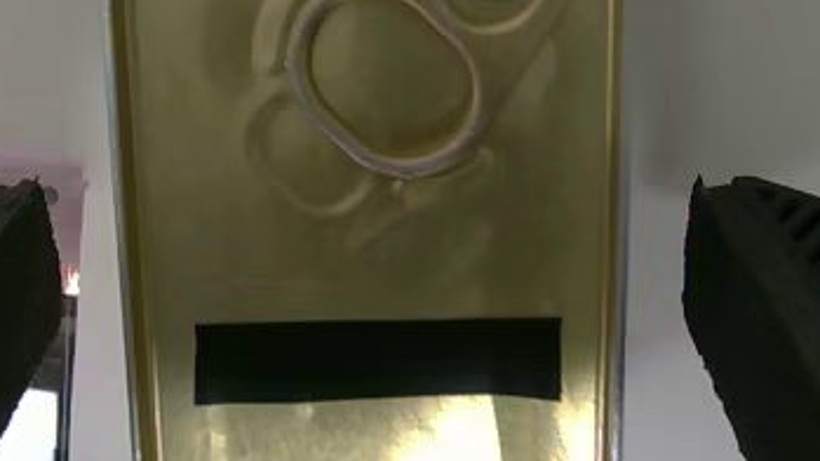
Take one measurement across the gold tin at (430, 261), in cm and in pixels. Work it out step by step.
Physical size ~ 5.9 cm
Edges: (122, 266), (620, 258)
Apparent size = sqrt((620 - 122)**2 + (266 - 258)**2) = 498 px
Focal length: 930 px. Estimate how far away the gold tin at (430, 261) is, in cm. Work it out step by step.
Distance = focal length * physical size / apparent size = 930 * 5.9 / 498 = 11.0 cm
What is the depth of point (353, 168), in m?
0.108
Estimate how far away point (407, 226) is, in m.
0.109
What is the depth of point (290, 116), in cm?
10.7
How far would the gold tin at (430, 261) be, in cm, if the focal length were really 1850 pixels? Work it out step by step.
Distance = focal length * physical size / apparent size = 1850 * 5.9 / 498 = 21.9 cm
